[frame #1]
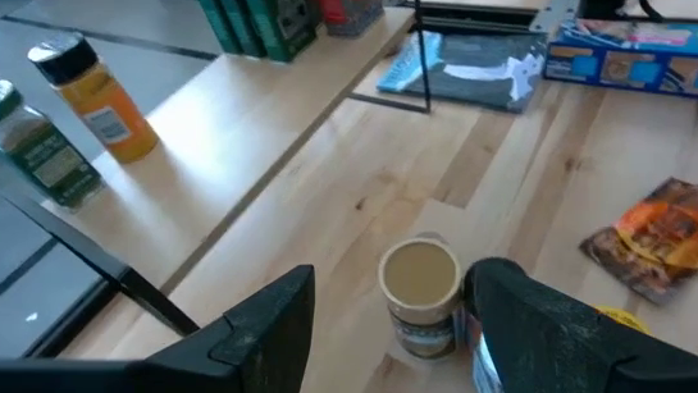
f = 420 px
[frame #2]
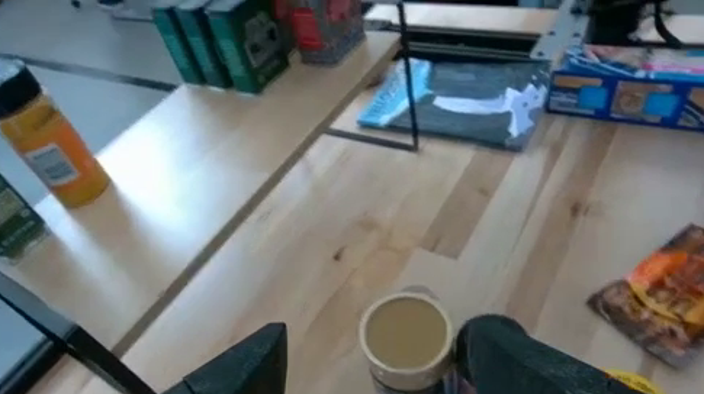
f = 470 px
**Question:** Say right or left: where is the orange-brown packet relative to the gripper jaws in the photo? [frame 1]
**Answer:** Right

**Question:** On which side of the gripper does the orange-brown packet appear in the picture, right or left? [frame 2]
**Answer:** Right

